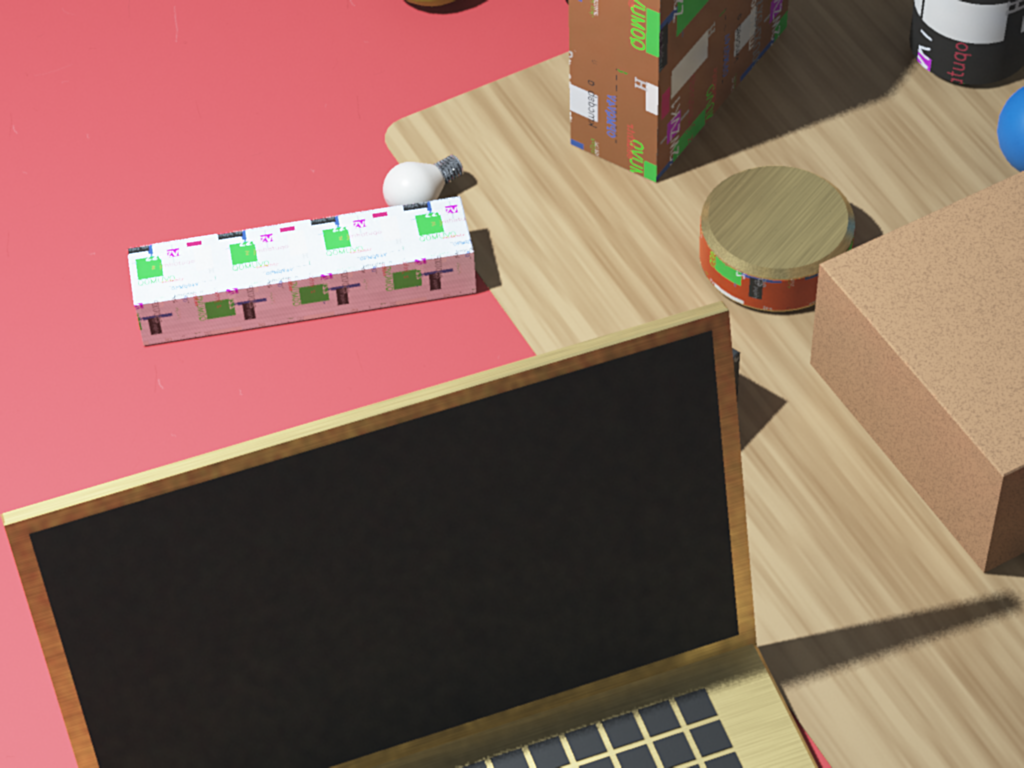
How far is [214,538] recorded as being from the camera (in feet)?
3.682

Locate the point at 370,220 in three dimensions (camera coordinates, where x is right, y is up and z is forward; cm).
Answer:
(-7.8, 9.0, 141.8)

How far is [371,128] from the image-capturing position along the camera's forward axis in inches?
59.62

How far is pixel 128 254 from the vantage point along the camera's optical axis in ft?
4.622

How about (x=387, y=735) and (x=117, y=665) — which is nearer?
(x=117, y=665)

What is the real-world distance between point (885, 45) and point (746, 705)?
48.2cm

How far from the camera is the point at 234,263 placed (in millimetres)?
1401

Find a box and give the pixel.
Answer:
(301, 270)

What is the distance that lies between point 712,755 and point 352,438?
0.251 metres

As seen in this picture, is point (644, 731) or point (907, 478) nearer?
point (644, 731)

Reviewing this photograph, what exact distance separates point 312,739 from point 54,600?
0.158 m

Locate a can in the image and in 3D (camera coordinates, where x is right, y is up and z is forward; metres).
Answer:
(773, 235), at (0.143, 0.081, 1.403)

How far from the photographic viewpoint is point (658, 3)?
1.370m

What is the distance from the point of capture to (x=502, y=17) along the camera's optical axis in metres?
1.571

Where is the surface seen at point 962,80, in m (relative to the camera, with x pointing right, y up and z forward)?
(0.266, 0.179, 1.512)

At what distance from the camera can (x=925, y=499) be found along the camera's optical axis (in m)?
1.328

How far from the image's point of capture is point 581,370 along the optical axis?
113.7 cm

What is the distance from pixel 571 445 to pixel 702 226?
0.952 ft

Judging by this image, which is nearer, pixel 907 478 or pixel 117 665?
pixel 117 665
